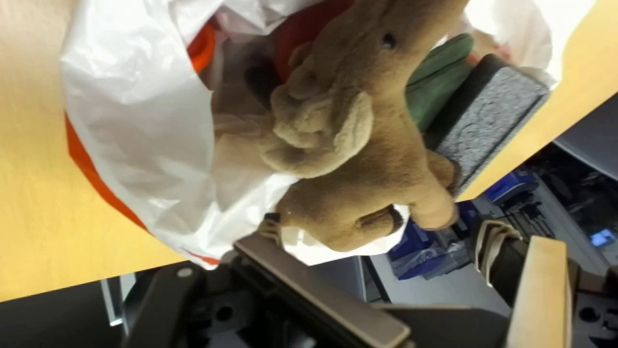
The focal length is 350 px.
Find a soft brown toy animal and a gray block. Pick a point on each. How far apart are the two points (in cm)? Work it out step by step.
Soft brown toy animal: pixel (386, 169), depth: about 19.8 cm
Gray block: pixel (487, 116), depth: about 25.4 cm
Difference in the image plane: about 9.3 cm
Depth difference = 25.4 - 19.8 = 5.6 cm
Total distance = sqrt(difference in the image plane^2 + depth difference^2) = sqrt(9.3^2 + 5.6^2) = 10.9 cm
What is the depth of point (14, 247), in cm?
34.3
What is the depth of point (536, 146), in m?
0.716
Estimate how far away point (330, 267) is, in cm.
80.3
